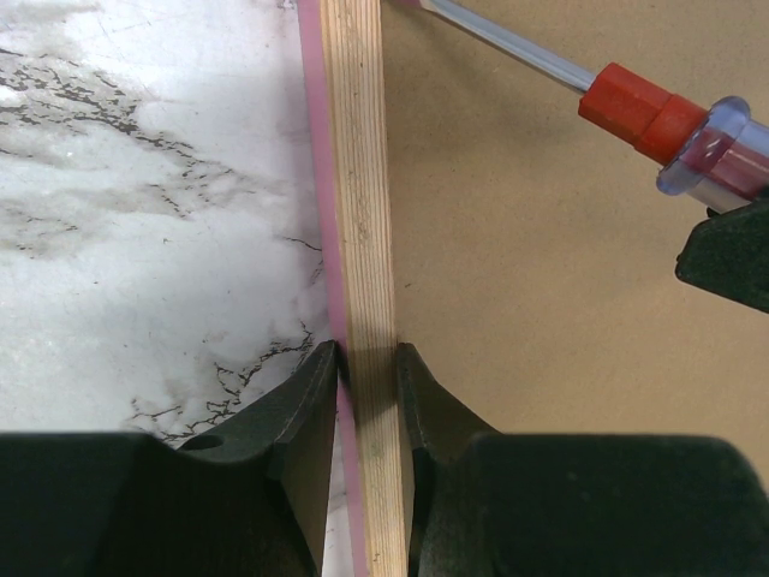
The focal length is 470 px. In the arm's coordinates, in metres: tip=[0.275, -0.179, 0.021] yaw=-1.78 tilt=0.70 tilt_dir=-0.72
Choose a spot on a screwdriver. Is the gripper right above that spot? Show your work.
Screwdriver: at (711, 153)
Going straight down, the gripper lands at: (367, 353)
Error right in the picture: about 0.042 m
Error up in the picture: about 0.060 m
Picture right, in the arm's axes = (cos(yaw), sin(yaw)) = (cos(-1.78), sin(-1.78)) = (-0.208, -0.978)
Picture up, in the arm's axes = (-sin(yaw), cos(yaw)) = (0.978, -0.208)
Move = error right * picture right + error up * picture up = 0.042 * (-0.208, -0.978) + 0.060 * (0.978, -0.208) = (0.050, -0.054) m
Target = tip + move = (0.275, -0.179) + (0.050, -0.054) = (0.325, -0.233) m
Distance to move = sqrt(0.050^2 + (-0.054)^2) = 0.074 m
Lined up (within 0.02 m)? 0.074 >= 0.02, so no
